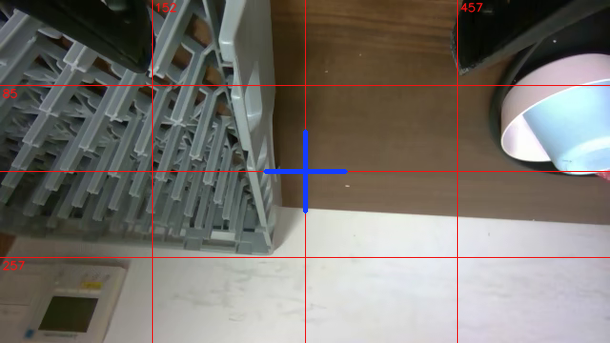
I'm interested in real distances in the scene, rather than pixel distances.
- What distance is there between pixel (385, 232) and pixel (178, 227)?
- 38.7 centimetres
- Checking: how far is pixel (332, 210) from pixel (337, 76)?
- 34.8 centimetres
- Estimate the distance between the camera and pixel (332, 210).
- 62.2 centimetres
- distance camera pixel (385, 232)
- 60.0 centimetres
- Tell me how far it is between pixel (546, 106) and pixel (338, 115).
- 20.5 centimetres
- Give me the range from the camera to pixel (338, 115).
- 37.5 centimetres
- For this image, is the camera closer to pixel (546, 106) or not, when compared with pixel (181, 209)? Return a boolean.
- true
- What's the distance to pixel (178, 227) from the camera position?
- 55.7 centimetres
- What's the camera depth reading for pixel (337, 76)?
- 32.3 centimetres
